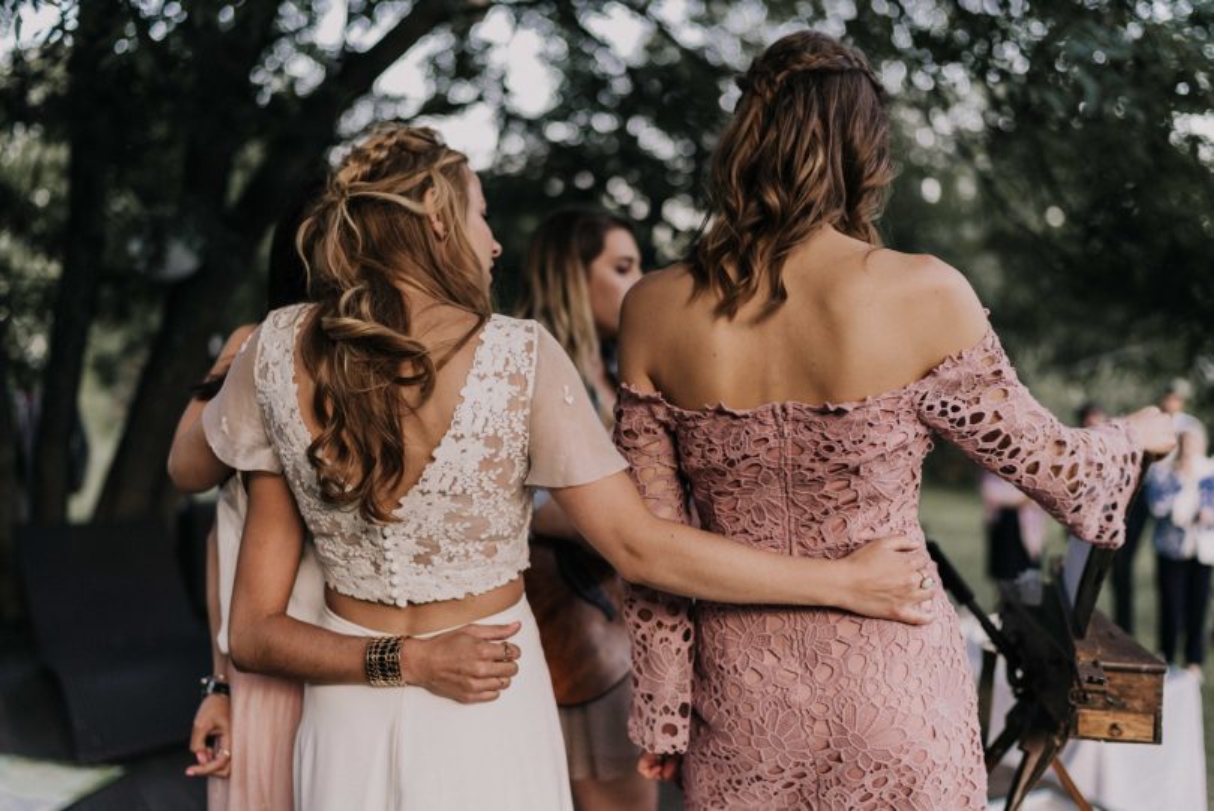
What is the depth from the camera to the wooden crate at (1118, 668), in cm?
237.1
